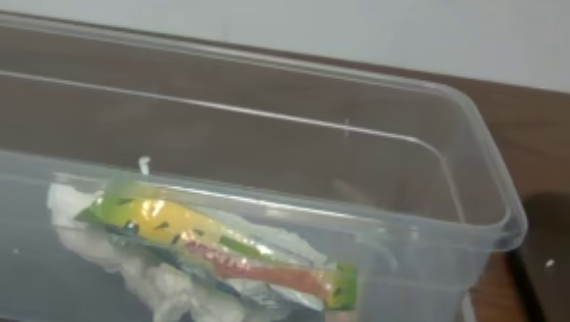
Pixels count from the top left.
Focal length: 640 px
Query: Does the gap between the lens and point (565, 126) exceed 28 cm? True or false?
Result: true
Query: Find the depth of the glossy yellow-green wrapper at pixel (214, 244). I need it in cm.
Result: 28.4 cm
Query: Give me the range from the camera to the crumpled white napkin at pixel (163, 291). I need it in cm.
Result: 28.5 cm
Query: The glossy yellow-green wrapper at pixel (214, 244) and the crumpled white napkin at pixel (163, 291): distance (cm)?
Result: 3.2 cm
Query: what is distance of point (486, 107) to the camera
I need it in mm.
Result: 582 mm
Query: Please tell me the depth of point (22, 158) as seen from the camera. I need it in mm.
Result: 239 mm
